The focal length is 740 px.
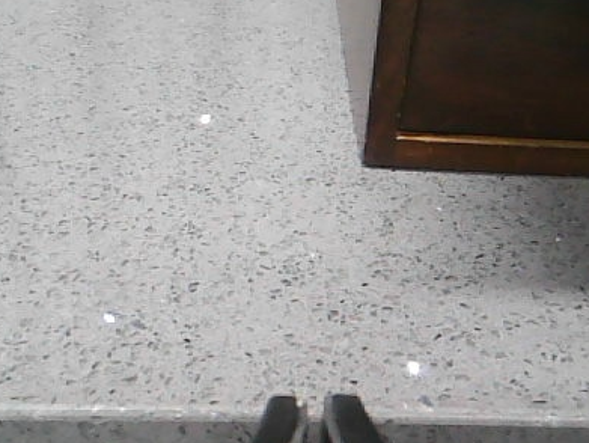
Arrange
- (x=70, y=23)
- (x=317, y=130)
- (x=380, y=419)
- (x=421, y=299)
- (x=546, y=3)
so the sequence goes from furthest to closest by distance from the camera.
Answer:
(x=70, y=23) > (x=317, y=130) > (x=546, y=3) > (x=421, y=299) > (x=380, y=419)

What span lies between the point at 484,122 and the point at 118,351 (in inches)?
6.21

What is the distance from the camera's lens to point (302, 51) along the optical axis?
0.391 m

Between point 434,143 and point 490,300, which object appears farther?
point 434,143

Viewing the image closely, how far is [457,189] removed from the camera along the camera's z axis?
279 millimetres

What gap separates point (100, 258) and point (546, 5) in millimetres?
169

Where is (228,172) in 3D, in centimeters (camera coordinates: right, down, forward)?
(-2.5, -1.9, 28.3)

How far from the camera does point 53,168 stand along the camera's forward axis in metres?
0.280

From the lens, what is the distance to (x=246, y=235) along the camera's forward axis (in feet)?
0.819

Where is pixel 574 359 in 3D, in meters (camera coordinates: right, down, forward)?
(0.079, 0.039, 0.207)

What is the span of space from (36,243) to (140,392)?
2.97 inches

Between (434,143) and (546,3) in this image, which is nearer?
(546,3)

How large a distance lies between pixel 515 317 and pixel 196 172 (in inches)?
5.10

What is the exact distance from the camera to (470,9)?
252mm

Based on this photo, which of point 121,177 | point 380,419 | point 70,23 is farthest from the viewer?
point 70,23

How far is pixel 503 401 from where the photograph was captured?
193mm

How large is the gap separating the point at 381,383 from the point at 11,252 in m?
0.124

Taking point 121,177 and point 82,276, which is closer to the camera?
point 82,276

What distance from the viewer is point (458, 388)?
196mm

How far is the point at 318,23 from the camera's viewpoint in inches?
16.94

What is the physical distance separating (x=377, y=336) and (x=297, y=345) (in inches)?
0.92

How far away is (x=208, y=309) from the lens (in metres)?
0.218

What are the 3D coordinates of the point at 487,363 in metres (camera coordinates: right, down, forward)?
(0.053, 0.039, 0.204)
